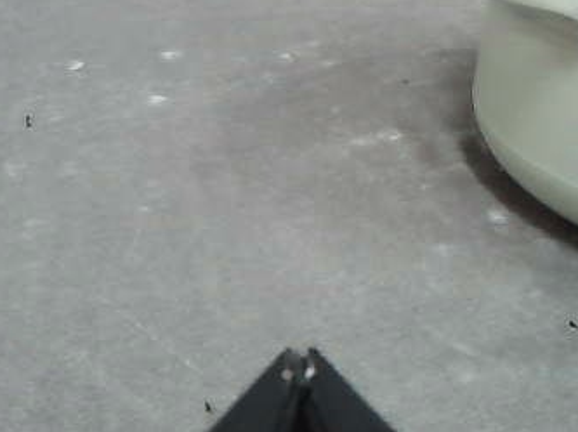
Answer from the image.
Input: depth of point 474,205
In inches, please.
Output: 15.1 inches from the camera.
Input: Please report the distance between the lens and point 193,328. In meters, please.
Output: Maybe 0.315 meters.
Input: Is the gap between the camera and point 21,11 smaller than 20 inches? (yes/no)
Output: no
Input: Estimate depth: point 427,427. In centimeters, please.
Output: That's 27.0 centimeters.
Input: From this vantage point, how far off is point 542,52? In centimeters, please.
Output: It's roughly 31.7 centimeters from the lens.
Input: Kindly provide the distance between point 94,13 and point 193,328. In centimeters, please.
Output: ~39.4 centimeters
